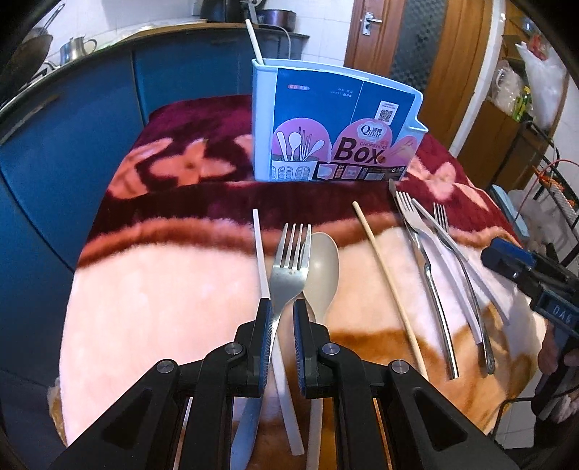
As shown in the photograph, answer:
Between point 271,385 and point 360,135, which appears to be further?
point 360,135

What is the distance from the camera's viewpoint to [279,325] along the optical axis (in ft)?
0.43

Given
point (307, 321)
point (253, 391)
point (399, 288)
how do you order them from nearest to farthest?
point (253, 391) → point (307, 321) → point (399, 288)

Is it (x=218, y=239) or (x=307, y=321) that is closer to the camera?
(x=307, y=321)

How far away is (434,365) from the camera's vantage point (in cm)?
11.4

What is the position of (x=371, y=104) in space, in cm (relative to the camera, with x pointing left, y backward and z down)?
(-7.1, -14.6, -11.7)

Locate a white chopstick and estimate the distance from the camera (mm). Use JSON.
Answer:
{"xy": [261, 250], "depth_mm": 157}

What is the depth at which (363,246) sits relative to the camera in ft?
0.56

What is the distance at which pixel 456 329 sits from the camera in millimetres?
130

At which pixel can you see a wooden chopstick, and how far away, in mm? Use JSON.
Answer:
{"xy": [392, 285], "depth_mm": 150}

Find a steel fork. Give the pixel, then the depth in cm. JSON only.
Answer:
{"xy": [291, 260], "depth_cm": 15.3}

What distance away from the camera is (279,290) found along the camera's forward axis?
0.14 metres

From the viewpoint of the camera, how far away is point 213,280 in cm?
14.5

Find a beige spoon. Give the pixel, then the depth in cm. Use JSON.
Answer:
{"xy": [322, 271], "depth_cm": 14.9}

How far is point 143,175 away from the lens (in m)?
0.22

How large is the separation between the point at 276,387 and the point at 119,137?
0.59m

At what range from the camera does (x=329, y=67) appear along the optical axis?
0.17 meters

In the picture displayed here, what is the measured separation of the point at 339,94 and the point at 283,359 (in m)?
0.19

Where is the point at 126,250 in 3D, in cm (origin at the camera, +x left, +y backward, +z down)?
(13.1, -15.1, 0.2)

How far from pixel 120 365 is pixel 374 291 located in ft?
0.60

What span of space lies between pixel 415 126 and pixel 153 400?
31.2cm
